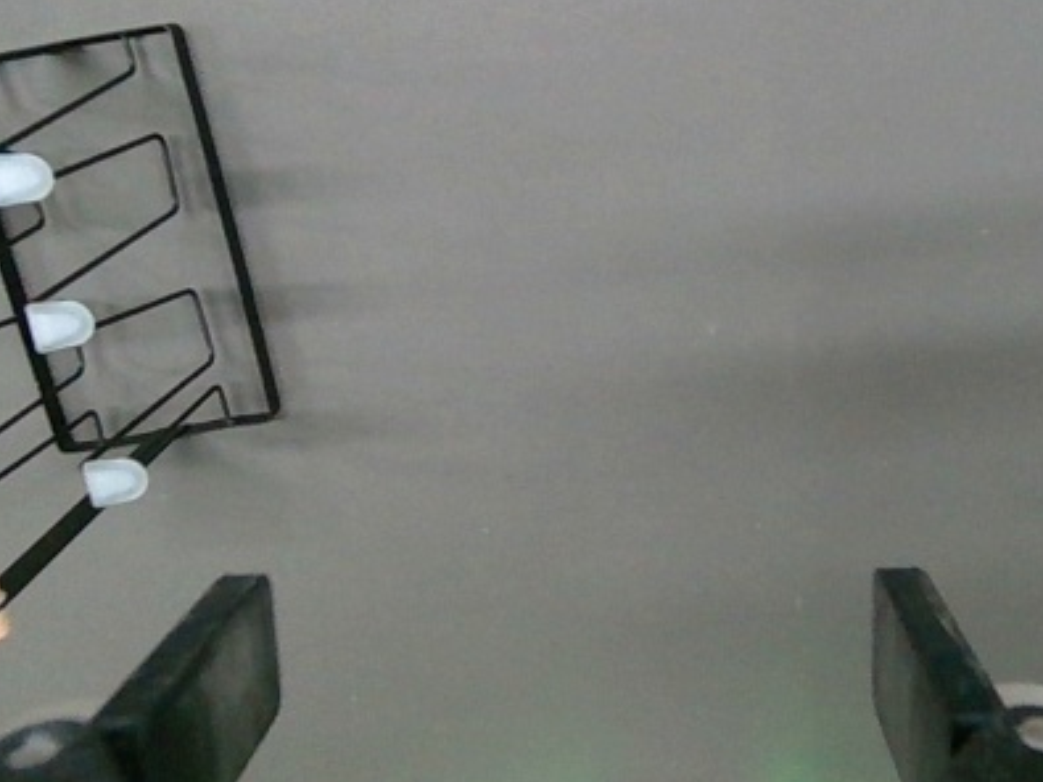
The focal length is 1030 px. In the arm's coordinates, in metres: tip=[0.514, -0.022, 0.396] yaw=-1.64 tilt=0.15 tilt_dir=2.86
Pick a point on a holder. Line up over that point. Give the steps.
Holder: pixel (80, 320)
Spot straight below the gripper: (646, 191)
Offset right in the image ≈ -0.274 m
Offset up in the image ≈ -0.046 m
Image right, in the arm's axes = (cos(yaw), sin(yaw)) = (cos(-1.64), sin(-1.64)) = (-0.069, -0.998)
Image up, in the arm's axes = (-sin(yaw), cos(yaw)) = (0.998, -0.069)
Move = offset right × image right + offset up × image up = -0.274 × (-0.069, -0.998) + (-0.046) × (0.998, -0.069) = (-0.027, 0.277) m
Goal = tip + move = (0.514, -0.022) + (-0.027, 0.277) = (0.487, 0.255) m
Length of the move = √((-0.027)² + 0.277²) = 0.278 m
Lined up already (within 0.02 m)? 0.278 ≥ 0.02, so no
